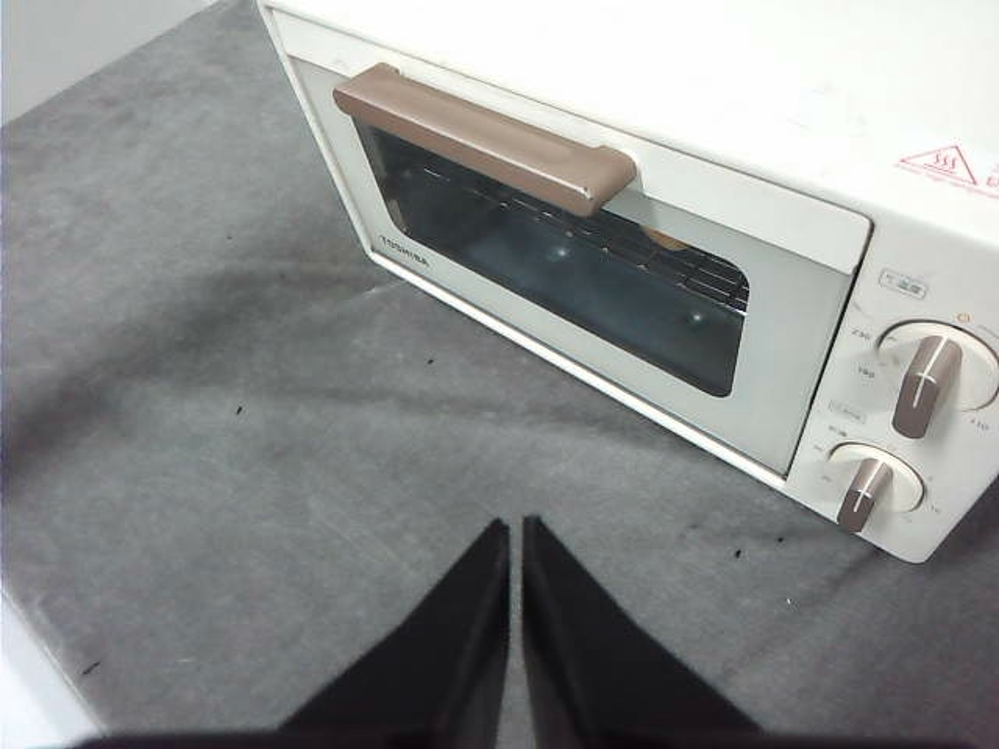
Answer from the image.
object width the handle (centimeters)	2.6
farther of the oven and the bare worktop	bare worktop
the handle camera range (centimeters)	26.8
